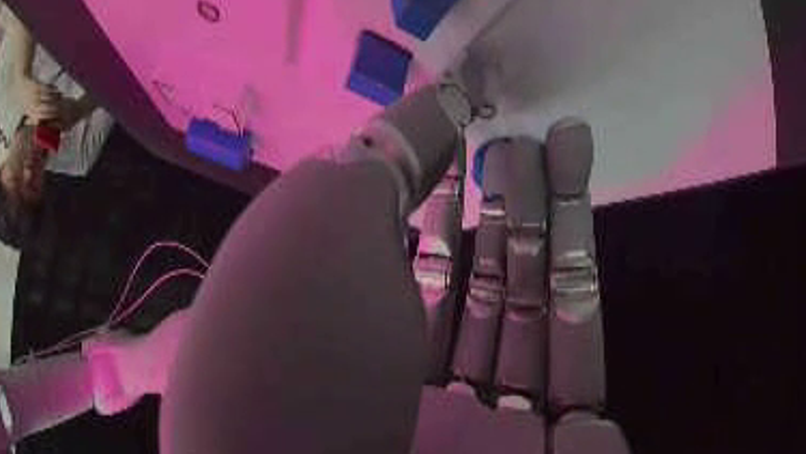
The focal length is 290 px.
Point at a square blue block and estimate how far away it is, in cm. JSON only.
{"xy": [379, 72], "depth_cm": 10.1}
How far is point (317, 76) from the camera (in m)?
0.145
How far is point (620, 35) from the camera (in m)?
0.072
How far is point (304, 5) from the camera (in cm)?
10.2
